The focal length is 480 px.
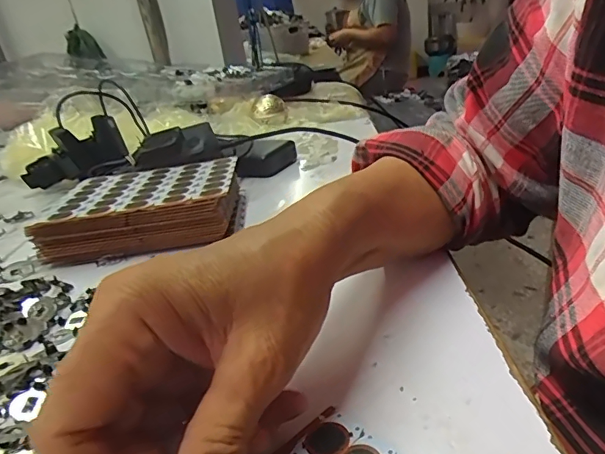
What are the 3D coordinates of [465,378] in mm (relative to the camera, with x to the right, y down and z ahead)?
(77, 72, 217)

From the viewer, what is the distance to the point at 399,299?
0.934 ft

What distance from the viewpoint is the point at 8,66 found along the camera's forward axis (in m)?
0.931

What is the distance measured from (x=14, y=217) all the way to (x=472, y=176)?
47.7 cm

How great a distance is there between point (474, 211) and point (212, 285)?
195mm

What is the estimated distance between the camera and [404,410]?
0.204m

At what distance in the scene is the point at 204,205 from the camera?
0.382 metres

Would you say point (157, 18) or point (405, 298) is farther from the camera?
point (157, 18)

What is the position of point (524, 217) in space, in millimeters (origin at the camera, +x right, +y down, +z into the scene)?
(169, -7, 352)

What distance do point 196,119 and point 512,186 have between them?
559 mm

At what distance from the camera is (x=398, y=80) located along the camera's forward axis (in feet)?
9.002

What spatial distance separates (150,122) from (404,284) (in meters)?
0.541

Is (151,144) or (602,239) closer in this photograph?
(602,239)

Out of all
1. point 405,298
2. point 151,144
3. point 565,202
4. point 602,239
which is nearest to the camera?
point 602,239

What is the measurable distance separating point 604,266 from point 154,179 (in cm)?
37.6

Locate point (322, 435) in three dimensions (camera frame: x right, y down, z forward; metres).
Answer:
(0.009, 0.088, 0.197)

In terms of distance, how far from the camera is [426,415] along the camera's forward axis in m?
0.200

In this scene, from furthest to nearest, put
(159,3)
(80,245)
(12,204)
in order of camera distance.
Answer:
(159,3) > (12,204) > (80,245)

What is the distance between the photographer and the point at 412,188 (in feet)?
0.914

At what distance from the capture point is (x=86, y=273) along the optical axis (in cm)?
38.8

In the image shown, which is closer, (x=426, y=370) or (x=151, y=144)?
(x=426, y=370)

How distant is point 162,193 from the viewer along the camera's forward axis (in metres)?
0.412

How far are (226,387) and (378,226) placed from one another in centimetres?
11.9
